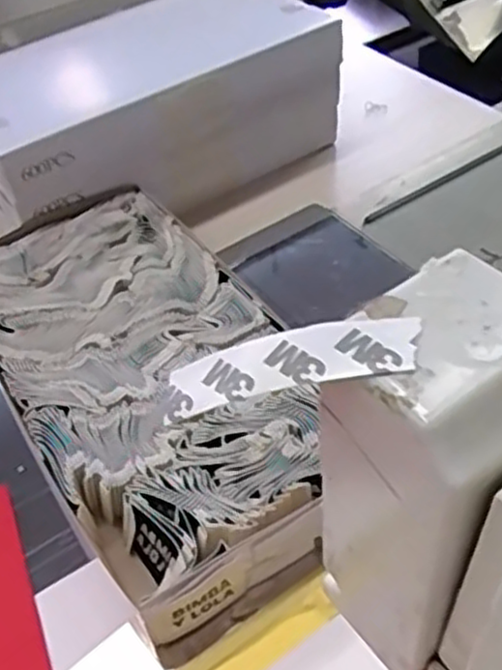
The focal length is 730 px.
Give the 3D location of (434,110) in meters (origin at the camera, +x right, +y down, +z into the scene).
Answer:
(0.190, -0.232, 0.754)

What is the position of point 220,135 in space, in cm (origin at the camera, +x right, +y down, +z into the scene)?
(-2.6, -16.5, 59.6)

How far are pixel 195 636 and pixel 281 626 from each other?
43 mm

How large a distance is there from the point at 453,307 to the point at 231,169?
0.487 meters

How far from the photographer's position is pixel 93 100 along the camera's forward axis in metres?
0.640

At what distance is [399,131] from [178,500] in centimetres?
49.1

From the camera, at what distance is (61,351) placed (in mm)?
455

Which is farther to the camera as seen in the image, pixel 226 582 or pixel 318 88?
pixel 318 88

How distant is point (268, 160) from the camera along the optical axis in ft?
2.129

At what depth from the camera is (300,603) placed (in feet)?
1.209

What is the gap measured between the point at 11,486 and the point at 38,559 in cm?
5.0

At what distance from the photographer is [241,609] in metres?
0.371

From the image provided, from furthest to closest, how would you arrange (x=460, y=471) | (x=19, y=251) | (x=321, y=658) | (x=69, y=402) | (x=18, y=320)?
(x=19, y=251) > (x=18, y=320) > (x=69, y=402) > (x=321, y=658) > (x=460, y=471)

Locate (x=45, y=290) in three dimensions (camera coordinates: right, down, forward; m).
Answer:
(-0.141, -0.031, 0.496)

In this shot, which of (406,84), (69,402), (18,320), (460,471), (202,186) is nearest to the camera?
(460,471)

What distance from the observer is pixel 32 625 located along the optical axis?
14.74 inches

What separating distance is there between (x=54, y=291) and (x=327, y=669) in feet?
0.956

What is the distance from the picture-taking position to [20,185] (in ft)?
1.719

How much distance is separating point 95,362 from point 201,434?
0.091 m

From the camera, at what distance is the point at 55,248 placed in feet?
1.738

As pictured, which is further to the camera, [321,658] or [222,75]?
[222,75]

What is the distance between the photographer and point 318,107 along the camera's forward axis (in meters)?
0.650

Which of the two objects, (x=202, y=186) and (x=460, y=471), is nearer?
(x=460, y=471)
